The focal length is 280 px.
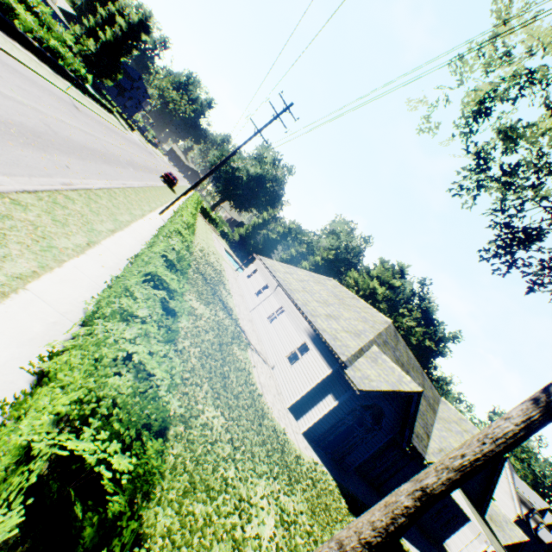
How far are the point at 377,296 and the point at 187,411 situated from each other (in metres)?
49.7

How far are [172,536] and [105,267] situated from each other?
6342 mm

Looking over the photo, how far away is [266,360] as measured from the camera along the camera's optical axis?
53.0 ft

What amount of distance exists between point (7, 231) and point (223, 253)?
108 feet

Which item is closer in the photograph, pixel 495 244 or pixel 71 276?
pixel 71 276

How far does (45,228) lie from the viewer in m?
6.59

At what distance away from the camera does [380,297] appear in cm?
4888

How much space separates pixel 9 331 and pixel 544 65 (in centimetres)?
1639

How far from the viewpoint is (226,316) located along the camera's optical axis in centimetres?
1521

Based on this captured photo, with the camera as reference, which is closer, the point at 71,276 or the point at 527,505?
the point at 71,276

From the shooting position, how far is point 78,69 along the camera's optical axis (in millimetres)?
27875

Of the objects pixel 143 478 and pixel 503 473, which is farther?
pixel 503 473

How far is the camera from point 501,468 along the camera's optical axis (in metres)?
18.9

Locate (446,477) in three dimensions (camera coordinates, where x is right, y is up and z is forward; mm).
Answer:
(3474, -4107, 5629)

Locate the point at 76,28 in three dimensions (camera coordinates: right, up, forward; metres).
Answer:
(-40.90, 50.79, 56.53)

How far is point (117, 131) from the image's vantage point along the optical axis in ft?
109

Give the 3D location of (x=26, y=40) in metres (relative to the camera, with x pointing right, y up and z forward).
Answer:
(-18.21, 17.14, 20.12)

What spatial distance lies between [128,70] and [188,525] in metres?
97.9

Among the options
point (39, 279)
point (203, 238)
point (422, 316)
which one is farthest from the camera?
point (422, 316)

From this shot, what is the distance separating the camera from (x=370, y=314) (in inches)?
800

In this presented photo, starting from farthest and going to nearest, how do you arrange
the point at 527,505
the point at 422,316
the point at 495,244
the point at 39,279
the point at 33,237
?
the point at 422,316
the point at 527,505
the point at 495,244
the point at 33,237
the point at 39,279

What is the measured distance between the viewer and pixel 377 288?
5209 cm

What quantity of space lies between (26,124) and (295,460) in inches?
619
